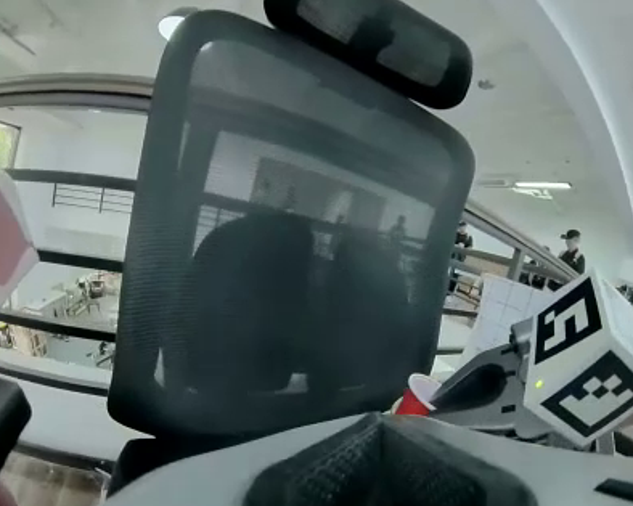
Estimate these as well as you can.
Q1. I want the one farther from the camera, the surface at (x=322, y=167) or the red cup seen at (x=416, y=400).
A1. The surface at (x=322, y=167).

Q2. Measure the red cup seen at (x=416, y=400) to the surface at (x=585, y=161), straight line.
A2. 5.173 m.

Q3. What's the distance from my viewpoint to the surface at (x=548, y=203)?
A3. 3.959 m.

Q4. how far away is the surface at (x=585, y=161) from the camera in this shot
A4. 2.503 m.

Q5. Give me the range from the camera to the surface at (x=343, y=362).
A5. 0.334 m.

Q6. Please compare the surface at (x=585, y=383) and the surface at (x=482, y=164) and say which is nearer to the camera.
A6. The surface at (x=585, y=383).

